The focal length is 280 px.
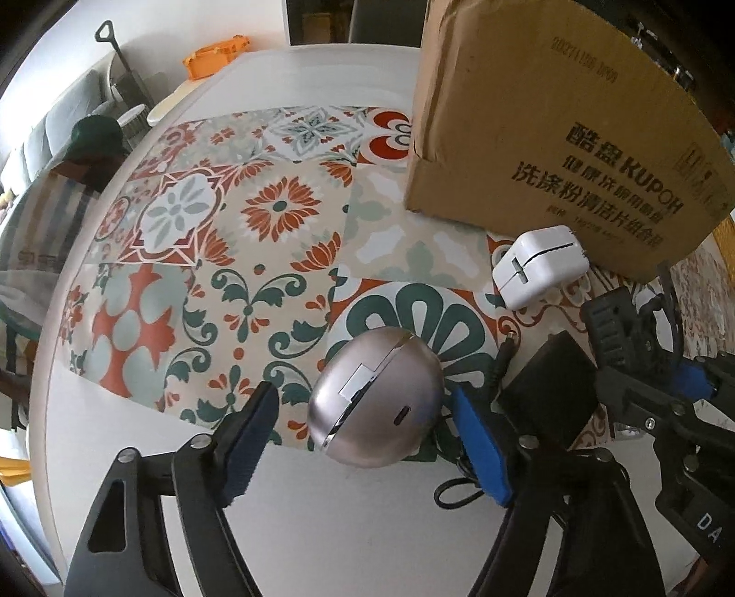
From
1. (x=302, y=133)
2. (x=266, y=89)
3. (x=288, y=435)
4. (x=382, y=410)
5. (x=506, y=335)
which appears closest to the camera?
(x=382, y=410)

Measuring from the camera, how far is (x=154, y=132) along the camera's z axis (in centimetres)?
22.4

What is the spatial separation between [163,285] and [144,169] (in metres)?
0.171

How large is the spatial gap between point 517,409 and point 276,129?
0.910 feet

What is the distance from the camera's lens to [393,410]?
0.101 metres

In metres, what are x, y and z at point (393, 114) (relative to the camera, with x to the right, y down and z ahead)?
(0.028, -0.190, 0.222)

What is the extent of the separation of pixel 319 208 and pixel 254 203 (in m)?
0.048

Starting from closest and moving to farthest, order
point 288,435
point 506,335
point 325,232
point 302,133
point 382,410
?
point 382,410, point 288,435, point 506,335, point 325,232, point 302,133

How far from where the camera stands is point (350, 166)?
0.188 metres

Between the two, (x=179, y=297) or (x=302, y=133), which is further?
(x=302, y=133)

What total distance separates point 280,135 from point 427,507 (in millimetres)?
287

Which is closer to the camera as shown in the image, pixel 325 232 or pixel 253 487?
pixel 253 487

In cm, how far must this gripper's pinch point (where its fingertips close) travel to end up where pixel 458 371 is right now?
4.8

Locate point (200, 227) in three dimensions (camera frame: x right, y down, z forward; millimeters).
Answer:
(-113, -59, 165)

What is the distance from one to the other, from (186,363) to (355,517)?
119 mm

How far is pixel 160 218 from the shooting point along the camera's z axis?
17.0 centimetres

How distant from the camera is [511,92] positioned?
0.076m

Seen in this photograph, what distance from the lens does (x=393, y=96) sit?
23.9 centimetres

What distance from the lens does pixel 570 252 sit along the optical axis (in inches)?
4.46

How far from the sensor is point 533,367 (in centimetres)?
11.6

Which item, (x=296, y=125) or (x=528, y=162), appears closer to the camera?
(x=528, y=162)

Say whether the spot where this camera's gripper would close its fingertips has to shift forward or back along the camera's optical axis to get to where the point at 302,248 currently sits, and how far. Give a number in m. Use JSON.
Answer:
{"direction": "forward", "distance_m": 0.029}

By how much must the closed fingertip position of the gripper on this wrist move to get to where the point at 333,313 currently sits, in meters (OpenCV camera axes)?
(-0.016, -0.034, 0.015)

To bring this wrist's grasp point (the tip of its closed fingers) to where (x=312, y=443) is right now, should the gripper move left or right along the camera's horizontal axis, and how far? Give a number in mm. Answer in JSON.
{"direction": "left", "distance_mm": 24}

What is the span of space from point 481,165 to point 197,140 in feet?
0.866

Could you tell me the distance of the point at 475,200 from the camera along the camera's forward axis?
0.462ft

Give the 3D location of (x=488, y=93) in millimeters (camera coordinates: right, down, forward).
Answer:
(50, -88, 80)
